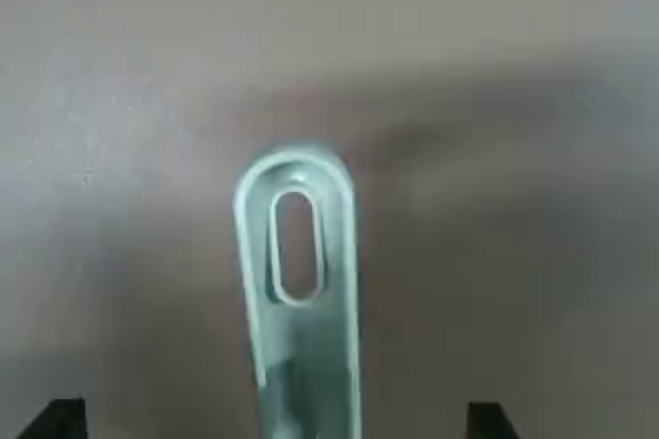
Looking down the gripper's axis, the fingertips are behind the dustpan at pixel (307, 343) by 3.7 cm.
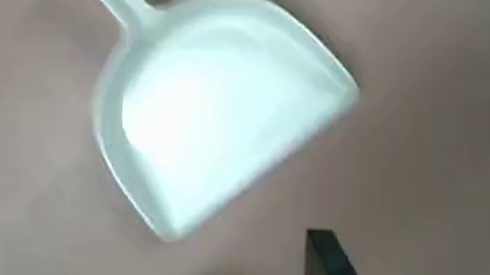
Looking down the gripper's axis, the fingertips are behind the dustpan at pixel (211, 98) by 36.4 cm.
